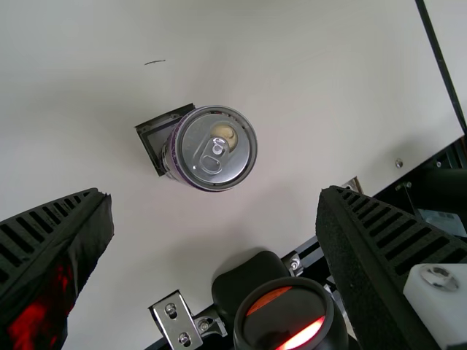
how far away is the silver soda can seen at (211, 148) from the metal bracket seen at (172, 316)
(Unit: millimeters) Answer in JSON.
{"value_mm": 238}
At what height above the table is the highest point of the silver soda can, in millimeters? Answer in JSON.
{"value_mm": 152}
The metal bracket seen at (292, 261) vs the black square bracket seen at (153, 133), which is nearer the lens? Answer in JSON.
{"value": "black square bracket"}
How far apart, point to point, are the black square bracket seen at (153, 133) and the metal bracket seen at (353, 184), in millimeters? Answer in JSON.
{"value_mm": 277}
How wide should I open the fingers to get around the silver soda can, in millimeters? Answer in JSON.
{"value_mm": 56}
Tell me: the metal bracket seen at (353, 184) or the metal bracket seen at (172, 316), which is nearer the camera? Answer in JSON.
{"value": "metal bracket seen at (172, 316)"}
